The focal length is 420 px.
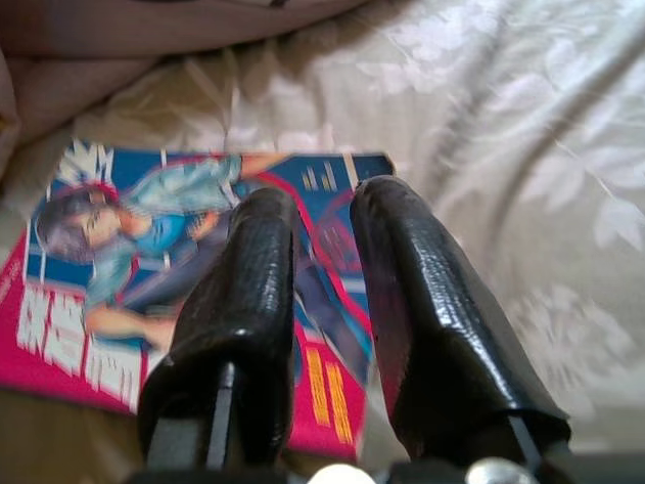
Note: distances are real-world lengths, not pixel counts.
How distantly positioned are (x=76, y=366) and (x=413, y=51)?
0.283m

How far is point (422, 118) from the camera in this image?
0.836 ft

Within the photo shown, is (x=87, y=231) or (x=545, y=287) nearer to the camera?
(x=545, y=287)

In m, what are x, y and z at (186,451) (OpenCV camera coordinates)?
(-0.021, 0.032, 0.063)

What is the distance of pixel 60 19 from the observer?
0.279 m

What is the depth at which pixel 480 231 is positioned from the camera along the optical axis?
211mm

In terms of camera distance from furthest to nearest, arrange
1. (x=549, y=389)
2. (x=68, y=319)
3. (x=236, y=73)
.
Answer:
(x=236, y=73) > (x=68, y=319) > (x=549, y=389)

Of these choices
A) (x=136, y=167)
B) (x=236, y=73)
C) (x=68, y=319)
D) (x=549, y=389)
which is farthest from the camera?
(x=236, y=73)

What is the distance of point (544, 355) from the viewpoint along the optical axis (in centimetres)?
17.9

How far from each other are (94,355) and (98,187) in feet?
0.350

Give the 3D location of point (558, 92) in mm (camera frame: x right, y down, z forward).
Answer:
(147, -93, 252)

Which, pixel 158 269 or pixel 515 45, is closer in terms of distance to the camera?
pixel 158 269

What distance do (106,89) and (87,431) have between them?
0.239 meters

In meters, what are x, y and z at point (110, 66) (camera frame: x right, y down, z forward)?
(-0.159, -0.132, 0.303)

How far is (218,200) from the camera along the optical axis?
23.1 centimetres

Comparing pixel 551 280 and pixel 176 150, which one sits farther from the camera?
pixel 176 150

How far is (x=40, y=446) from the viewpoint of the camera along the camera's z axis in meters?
0.200

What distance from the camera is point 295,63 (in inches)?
11.78

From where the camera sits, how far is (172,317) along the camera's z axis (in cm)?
19.7

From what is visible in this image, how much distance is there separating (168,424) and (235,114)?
24.7 cm

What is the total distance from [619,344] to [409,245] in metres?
0.161

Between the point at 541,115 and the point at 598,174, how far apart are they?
0.050 meters

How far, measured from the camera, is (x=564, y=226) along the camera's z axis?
208 mm
